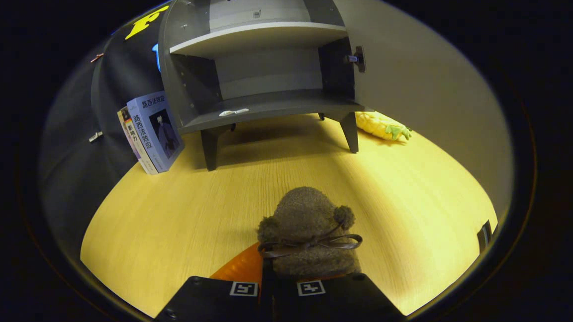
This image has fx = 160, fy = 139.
(1) What distance is the grey shoe cabinet near (259, 67) from the camera at, in inches?
Solution: Estimated at 17.6 inches.
(2) How far back from the lens is the brown fuzzy shoe near (308, 233), in inches?
Solution: That's 4.5 inches.
(3) Judging from the image, how far is the wooden floor near (180, 221) from the grey shoe cabinet near (259, 67), in inches?
Solution: approx 21.0 inches
(4) Does the gap between the lens and the surface at (284, 88) exceed 40 inches? (Y/N)
Solution: N
(5) What distance is the wooden floor near (180, 221) from the camera at, in inches?
Solution: Around 8.5 inches.
(6) Under 10 inches from the camera, the surface at (224, 58)? (Y/N)
Solution: N
